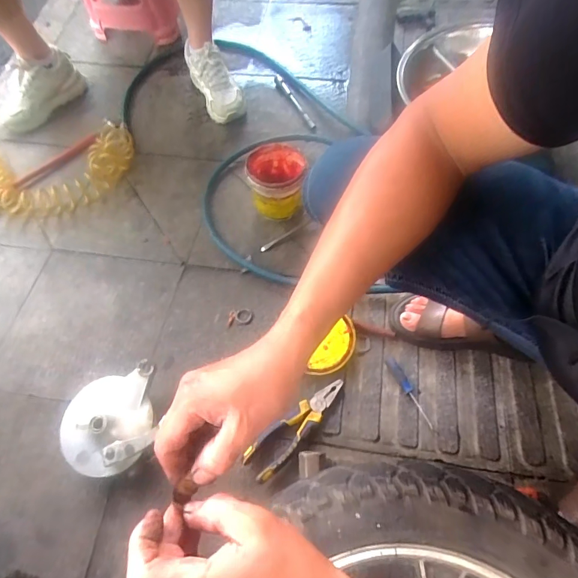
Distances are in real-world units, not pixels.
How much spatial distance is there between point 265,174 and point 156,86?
1.502 feet

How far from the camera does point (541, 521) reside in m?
0.42

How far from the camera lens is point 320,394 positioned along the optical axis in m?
0.64

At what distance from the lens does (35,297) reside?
31.88 inches

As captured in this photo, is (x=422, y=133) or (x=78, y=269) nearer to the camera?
(x=422, y=133)

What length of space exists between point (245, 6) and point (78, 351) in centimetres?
105.3

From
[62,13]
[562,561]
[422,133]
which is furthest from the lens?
[62,13]

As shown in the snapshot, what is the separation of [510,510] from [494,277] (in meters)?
0.25

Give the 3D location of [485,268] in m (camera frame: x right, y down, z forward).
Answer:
(0.198, -0.021, 0.397)

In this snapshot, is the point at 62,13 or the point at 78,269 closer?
the point at 78,269

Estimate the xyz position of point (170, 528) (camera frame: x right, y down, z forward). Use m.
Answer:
(-0.084, 0.169, 0.279)

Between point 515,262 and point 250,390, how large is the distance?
29.3 centimetres

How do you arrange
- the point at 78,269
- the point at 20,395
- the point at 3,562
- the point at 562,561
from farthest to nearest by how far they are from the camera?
the point at 78,269
the point at 20,395
the point at 3,562
the point at 562,561

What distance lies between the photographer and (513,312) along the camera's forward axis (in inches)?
16.25

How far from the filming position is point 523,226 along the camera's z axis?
389 mm

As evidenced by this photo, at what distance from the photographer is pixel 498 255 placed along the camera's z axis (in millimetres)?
391

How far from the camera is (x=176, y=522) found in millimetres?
285

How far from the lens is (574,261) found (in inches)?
14.51

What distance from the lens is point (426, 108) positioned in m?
0.32

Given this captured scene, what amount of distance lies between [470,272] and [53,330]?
0.74 m

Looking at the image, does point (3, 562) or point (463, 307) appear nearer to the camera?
point (463, 307)

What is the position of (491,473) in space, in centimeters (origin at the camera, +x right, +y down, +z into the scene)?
(29.7, 27.0, 57.6)

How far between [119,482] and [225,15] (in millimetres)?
1200
